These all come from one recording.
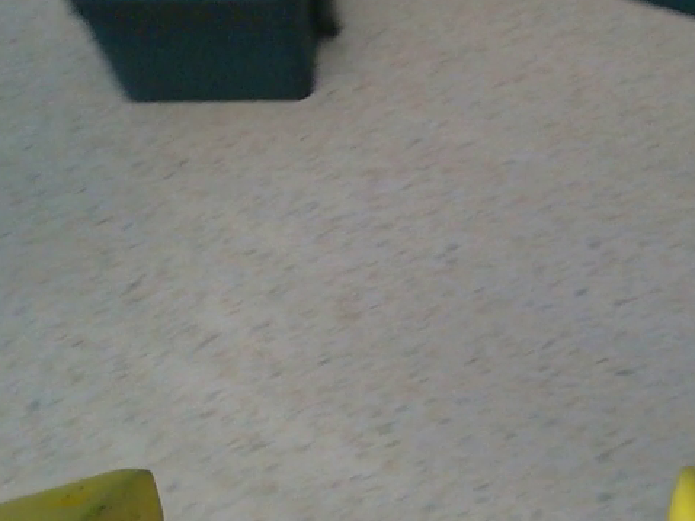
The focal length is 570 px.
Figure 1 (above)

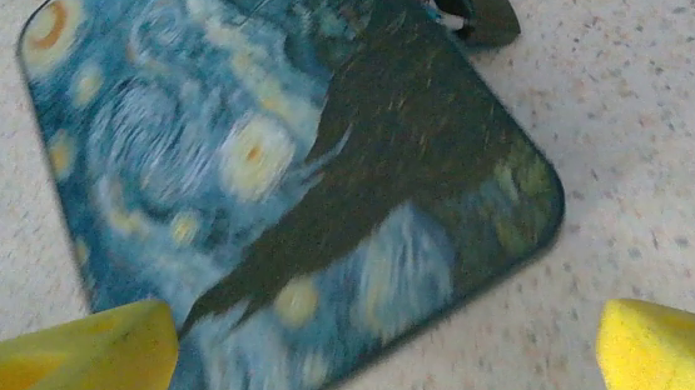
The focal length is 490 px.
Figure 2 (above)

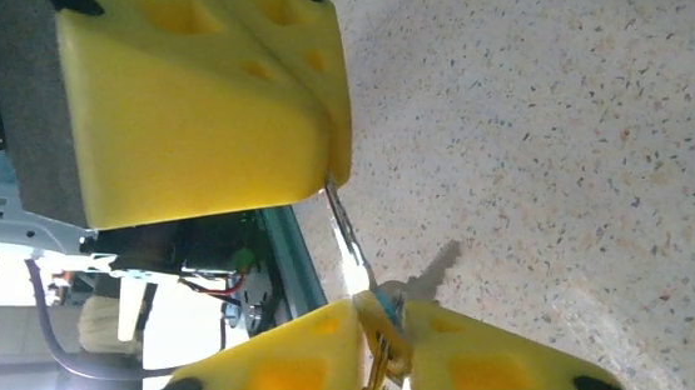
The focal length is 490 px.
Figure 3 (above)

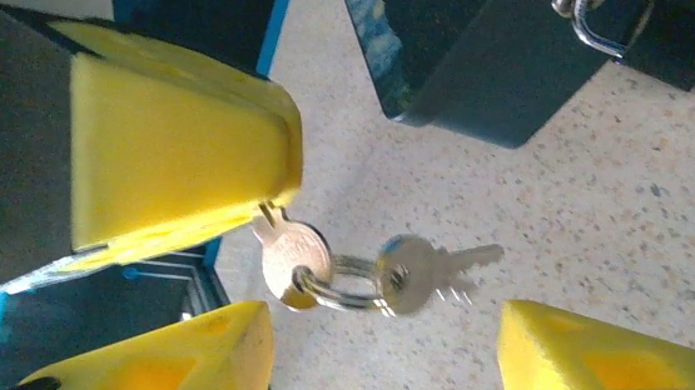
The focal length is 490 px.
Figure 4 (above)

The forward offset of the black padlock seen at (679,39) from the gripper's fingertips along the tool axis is 3.9 inches.
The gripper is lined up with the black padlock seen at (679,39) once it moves 4.1 inches to the right and 1.2 inches up.
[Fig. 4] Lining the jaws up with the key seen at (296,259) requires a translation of 0.7 inches to the left and 0.2 inches up.
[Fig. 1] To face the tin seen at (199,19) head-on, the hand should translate 4.5 inches to the left and 2.6 inches up.
